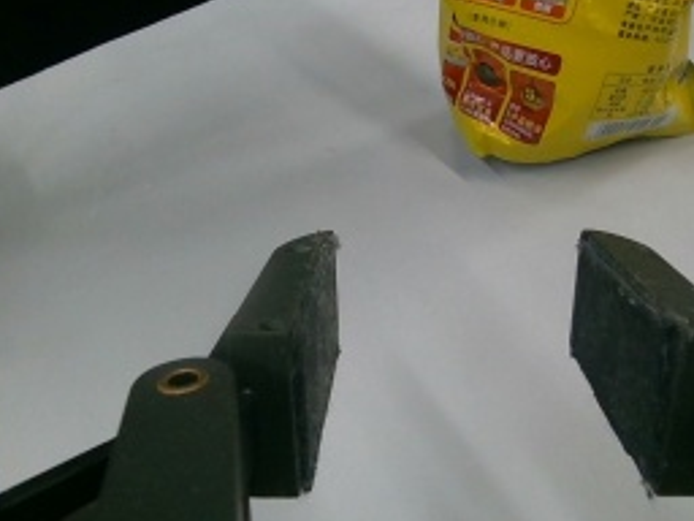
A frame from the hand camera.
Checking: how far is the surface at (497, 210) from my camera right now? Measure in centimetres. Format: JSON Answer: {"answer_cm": 21.4}
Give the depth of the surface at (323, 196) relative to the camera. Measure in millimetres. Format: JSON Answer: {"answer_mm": 241}
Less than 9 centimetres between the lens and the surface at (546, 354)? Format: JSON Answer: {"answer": false}
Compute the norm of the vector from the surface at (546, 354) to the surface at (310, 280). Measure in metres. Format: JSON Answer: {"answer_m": 0.110}
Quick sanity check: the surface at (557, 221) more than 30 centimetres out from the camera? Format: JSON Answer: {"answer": false}
